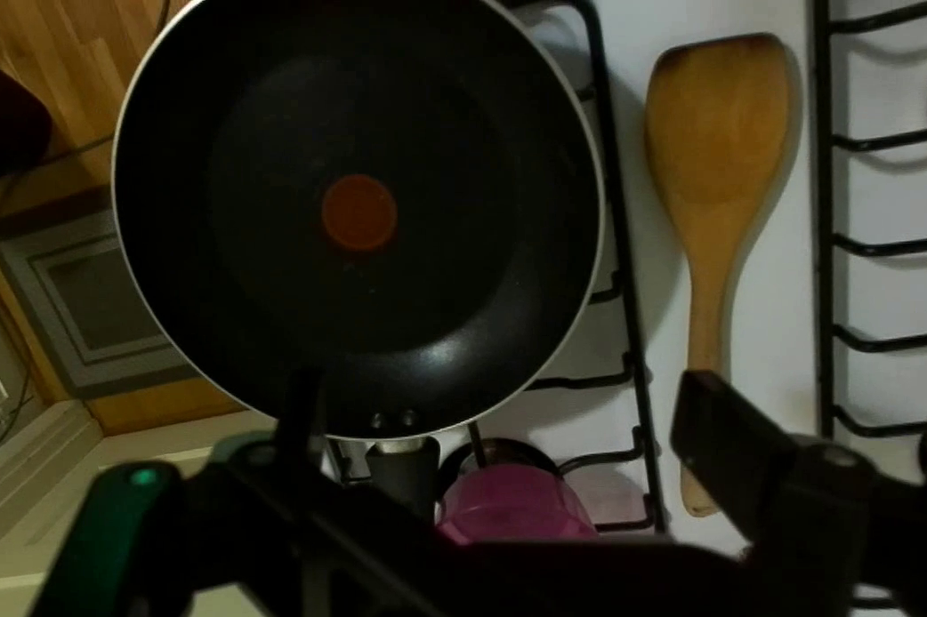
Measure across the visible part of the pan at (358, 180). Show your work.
True span ~ 26.0 cm
Edges: (141, 62), (570, 327)
Span in pixels = sqrt((570 - 141)**2 + (327 - 62)**2) = 504 px
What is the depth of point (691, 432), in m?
0.152
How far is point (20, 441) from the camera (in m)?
1.551
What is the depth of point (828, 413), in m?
0.412
